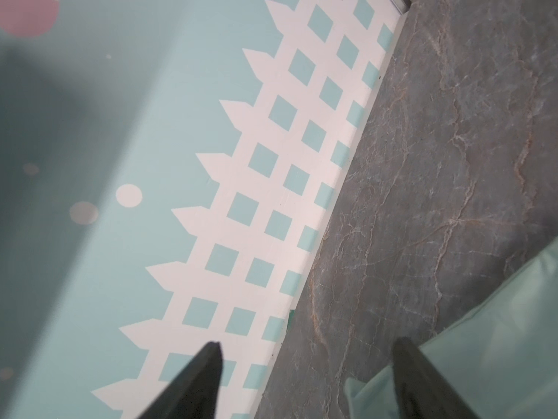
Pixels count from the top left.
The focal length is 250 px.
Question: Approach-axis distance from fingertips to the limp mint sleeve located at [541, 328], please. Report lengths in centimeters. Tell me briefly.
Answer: The limp mint sleeve located at [541, 328] is 2.2 cm ahead.

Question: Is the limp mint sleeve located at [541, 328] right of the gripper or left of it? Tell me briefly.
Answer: Right!

